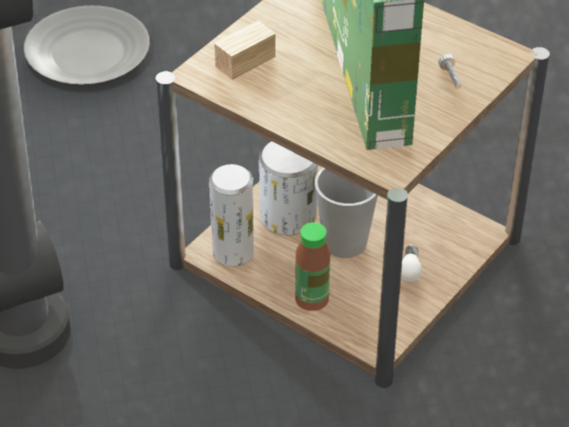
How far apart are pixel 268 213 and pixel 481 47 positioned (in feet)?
1.180

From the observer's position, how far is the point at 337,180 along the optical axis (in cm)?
197.3

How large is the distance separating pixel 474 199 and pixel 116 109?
524 millimetres

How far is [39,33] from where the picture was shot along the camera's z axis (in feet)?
7.584

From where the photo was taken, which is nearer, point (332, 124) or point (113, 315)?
point (332, 124)

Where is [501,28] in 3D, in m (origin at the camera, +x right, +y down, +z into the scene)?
(0.327, -0.278, 2.348)

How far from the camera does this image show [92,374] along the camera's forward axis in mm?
1868

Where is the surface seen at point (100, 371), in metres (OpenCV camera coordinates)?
(-0.222, 0.190, 1.872)

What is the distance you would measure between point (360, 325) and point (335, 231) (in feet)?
0.409

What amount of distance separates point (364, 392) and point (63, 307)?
381 millimetres

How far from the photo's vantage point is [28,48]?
2281 mm

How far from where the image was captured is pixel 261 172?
6.431 feet

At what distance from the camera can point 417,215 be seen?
2.041 meters

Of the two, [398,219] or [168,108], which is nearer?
[398,219]

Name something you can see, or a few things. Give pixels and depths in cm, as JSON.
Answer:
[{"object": "block", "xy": [244, 50], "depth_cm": 176.5}, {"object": "can", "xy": [286, 190], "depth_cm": 195.3}]

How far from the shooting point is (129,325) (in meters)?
1.925

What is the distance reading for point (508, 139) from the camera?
217.1 cm

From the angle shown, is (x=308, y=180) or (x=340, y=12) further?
(x=308, y=180)
